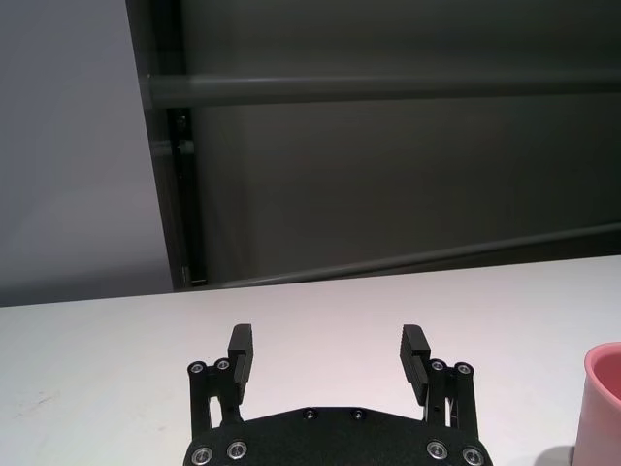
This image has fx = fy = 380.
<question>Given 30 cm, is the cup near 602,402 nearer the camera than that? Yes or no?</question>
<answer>yes</answer>
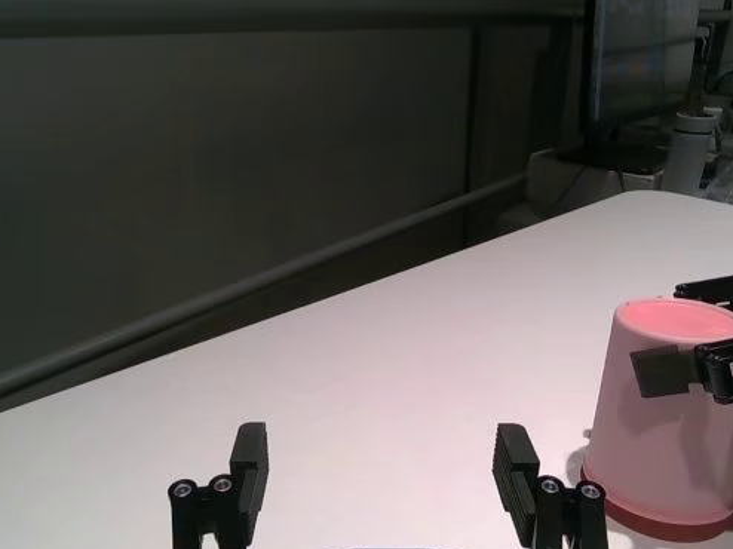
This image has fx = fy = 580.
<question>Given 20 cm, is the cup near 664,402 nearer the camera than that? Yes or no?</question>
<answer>no</answer>
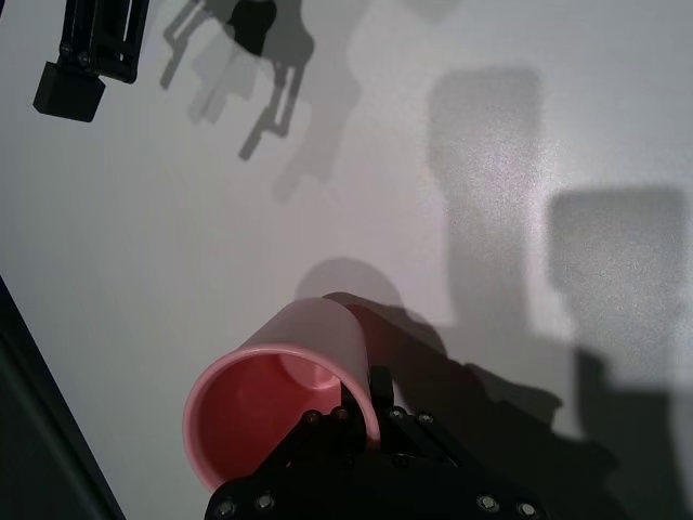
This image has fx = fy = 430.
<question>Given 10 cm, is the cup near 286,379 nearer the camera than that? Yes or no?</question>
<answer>no</answer>
